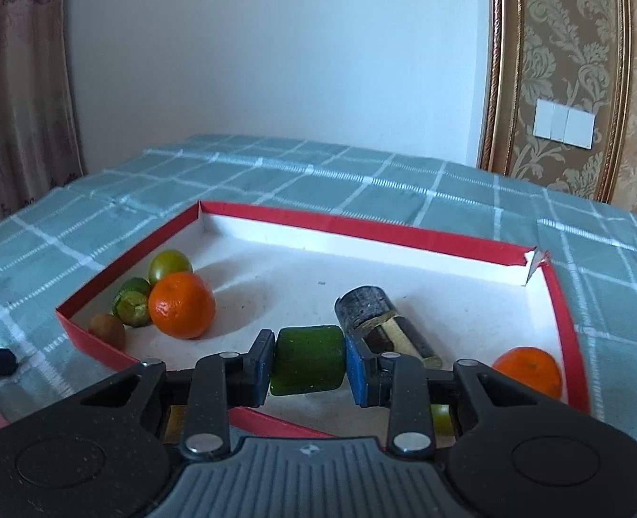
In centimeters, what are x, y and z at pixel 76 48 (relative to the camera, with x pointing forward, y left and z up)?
(79.7, 78.0, 68.4)

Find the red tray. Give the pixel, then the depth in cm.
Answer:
(373,230), 29.2 cm

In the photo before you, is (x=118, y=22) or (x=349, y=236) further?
(x=118, y=22)

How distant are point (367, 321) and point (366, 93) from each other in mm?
741

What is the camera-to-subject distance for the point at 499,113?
661 mm

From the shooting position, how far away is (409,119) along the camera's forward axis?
31.42 inches

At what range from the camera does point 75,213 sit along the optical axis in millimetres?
390

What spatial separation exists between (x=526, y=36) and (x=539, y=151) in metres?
0.271

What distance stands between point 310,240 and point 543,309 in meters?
0.200

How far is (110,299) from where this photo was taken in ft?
0.757

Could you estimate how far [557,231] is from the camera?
362 mm

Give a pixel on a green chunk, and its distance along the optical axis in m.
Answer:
[307, 367], 0.132 m

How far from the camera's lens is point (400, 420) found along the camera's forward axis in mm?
65

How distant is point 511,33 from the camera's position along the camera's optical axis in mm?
564

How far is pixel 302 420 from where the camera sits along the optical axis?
0.171 metres

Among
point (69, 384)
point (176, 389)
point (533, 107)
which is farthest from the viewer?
point (533, 107)

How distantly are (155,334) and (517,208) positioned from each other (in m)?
0.439

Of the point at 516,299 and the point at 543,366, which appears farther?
the point at 516,299

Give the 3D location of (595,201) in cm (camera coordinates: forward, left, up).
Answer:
(46.2, -47.0, 9.4)
